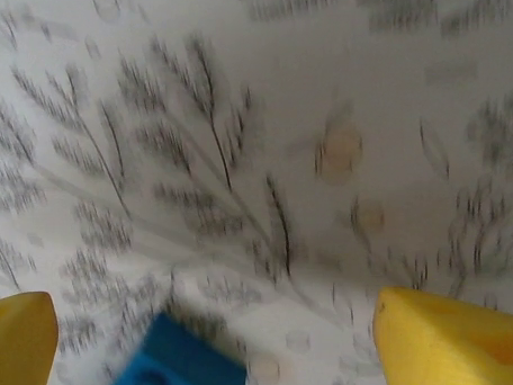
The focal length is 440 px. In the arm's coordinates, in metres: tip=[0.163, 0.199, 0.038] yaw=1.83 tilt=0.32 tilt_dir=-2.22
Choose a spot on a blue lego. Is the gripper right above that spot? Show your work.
Blue lego: at (176, 376)
Where the gripper would land: (234, 255)
Error right in the picture ≈ -0.013 m
Error up in the picture ≈ -0.026 m
Picture right, in the arm's axes = (cos(yaw), sin(yaw)) = (cos(1.83), sin(1.83)) = (-0.256, 0.967)
Picture up, in the arm's axes = (-sin(yaw), cos(yaw)) = (-0.967, -0.256)
Move = error right × picture right + error up × picture up = -0.013 × (-0.256, 0.967) + (-0.026) × (-0.967, -0.256) = (0.028, -0.006) m
Goal = tip + move = (0.163, 0.199) + (0.028, -0.006) = (0.191, 0.193) m
Length of the move = √(0.028² + (-0.006)²) = 0.029 m
Lined up (within 0.02 m)? 0.029 ≥ 0.02, so no
